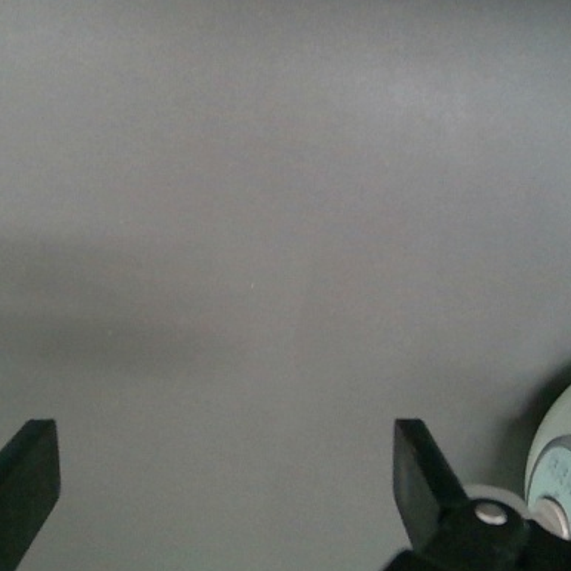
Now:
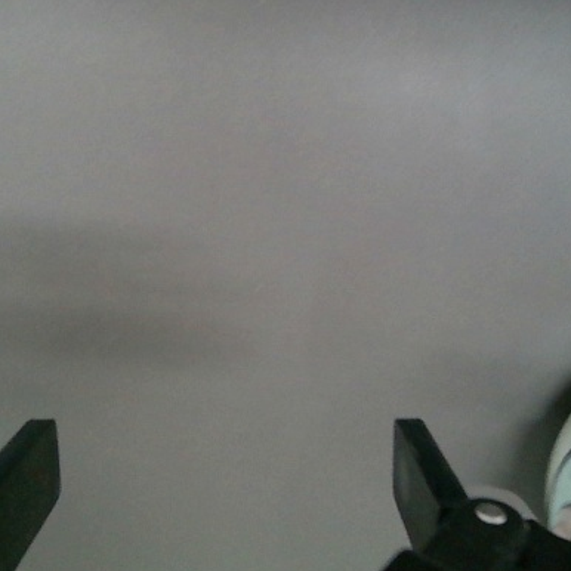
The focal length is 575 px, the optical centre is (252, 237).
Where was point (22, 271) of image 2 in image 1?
[24, 265]
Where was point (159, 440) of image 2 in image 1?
[152, 432]
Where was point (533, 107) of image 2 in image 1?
[515, 118]
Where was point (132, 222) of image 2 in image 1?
[132, 220]
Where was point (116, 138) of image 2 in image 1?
[119, 139]
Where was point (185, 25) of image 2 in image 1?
[188, 33]
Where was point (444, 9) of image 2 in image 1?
[433, 25]
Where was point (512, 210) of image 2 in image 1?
[495, 216]
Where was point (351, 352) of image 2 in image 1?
[340, 350]
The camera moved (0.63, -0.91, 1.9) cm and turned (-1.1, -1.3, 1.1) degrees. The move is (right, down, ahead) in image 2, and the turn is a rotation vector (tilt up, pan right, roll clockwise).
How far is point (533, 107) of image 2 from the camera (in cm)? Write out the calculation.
Same point in image 1: (515, 118)
Lens distortion: small
Without the rotation = (515, 118) rotated by (1.1, 1.3, -1.1) degrees = (530, 100)
Disparity in y = 100 - 107 = -7 px, too small to triangulate
Depth by eye ~ 41.7 cm
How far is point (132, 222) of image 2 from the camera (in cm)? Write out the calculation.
Same point in image 1: (132, 220)
Lens distortion: small
Without the rotation = (132, 220) rotated by (1.1, 1.3, -1.1) degrees = (145, 211)
Disparity in x = 145 - 132 = 13 px
Pixels from centre = 145 - 252 = -107 px
Depth = (focal length * move right - pixels from centre * move ahead) / disparity = (575 * 0.63 - (-107) * 1.9) / 13 = (362.25 - (-203.3)) / 13 = 565.55 / 13 = 43.5 cm
